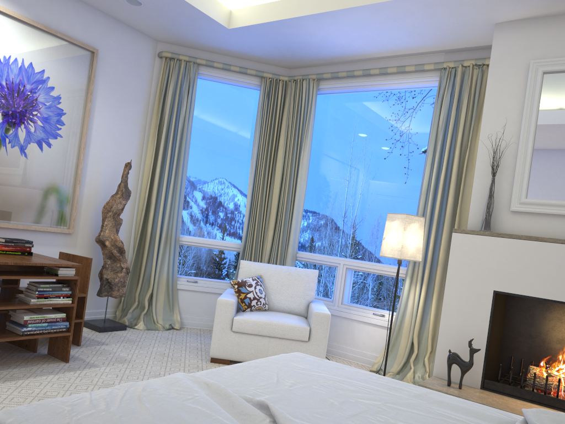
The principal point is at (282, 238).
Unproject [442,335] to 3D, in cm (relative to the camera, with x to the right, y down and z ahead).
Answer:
(103, 62, 314)

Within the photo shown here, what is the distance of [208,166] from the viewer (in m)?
4.53

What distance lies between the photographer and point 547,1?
2.86 metres

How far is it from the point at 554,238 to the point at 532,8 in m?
1.39

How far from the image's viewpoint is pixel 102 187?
13.3 ft

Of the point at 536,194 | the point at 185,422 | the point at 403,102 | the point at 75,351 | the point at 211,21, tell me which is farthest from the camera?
the point at 403,102

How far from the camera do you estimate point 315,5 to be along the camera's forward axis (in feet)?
11.2

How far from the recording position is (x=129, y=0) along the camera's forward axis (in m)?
3.58

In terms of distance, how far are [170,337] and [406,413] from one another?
3016 millimetres

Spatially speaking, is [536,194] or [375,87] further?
[375,87]

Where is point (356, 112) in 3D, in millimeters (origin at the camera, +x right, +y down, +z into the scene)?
(640, -1089, 4246)

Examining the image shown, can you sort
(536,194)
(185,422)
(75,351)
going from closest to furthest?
(185,422) < (536,194) < (75,351)

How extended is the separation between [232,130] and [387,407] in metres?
3.67

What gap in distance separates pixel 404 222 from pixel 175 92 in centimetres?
236

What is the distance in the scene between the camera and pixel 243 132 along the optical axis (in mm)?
4590

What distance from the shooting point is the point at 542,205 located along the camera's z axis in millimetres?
2937

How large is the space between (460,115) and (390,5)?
37.6 inches

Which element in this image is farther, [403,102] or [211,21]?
[403,102]

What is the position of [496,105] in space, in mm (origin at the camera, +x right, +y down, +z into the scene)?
(1382, -854, 3151)

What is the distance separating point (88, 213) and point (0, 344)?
1232 mm

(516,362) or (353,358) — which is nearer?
(516,362)

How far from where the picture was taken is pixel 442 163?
12.0 feet

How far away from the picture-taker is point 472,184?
3.51m
